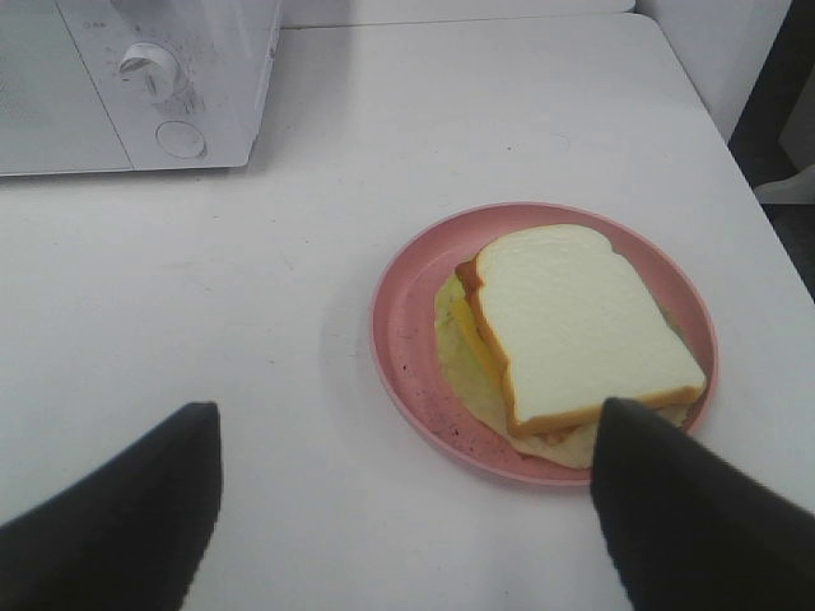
(1) Vertical offset of the microwave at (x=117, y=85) w.r.t. gripper axis, end-effector frame. Give it in mm.
Solution: 39mm up
(2) Distance of the pink plate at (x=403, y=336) from the gripper fingertips in mm?
Solution: Roughly 294mm
(3) Guess how far the sandwich is from the lens. Give it in mm.
Solution: Roughly 363mm
